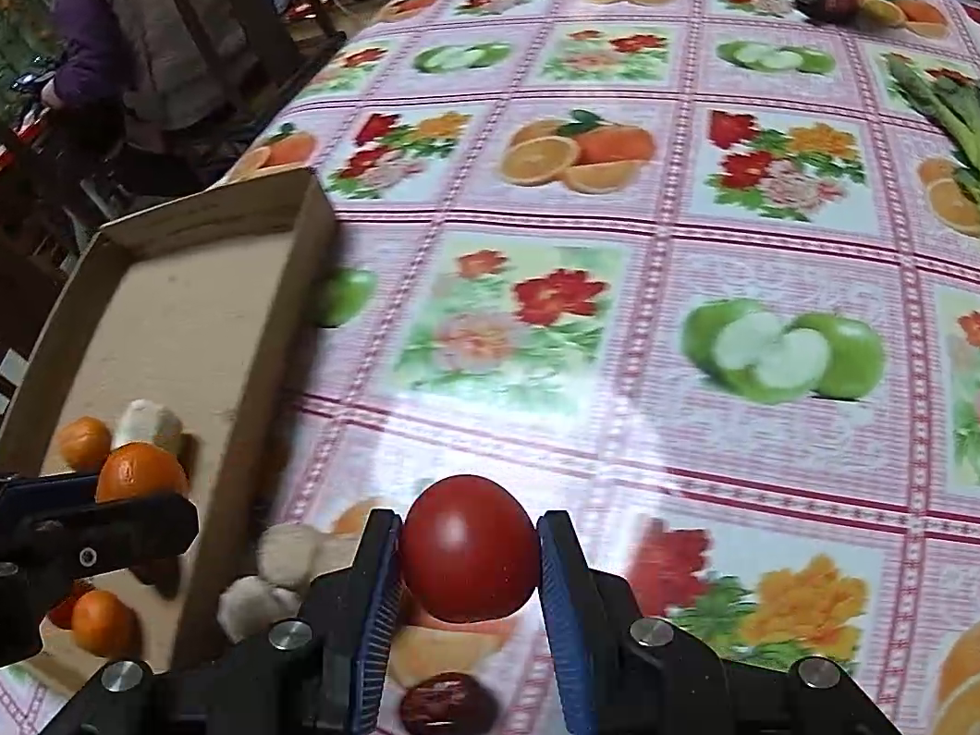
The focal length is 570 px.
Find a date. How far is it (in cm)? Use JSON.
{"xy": [445, 706], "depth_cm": 16.2}
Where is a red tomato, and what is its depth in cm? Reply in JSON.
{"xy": [470, 544], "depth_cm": 10.4}
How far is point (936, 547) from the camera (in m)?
0.14
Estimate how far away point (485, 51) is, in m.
0.40
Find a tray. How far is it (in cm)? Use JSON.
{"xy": [275, 345], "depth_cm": 26.5}
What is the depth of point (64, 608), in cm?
21.7
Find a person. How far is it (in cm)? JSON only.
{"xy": [126, 21], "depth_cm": 88.7}
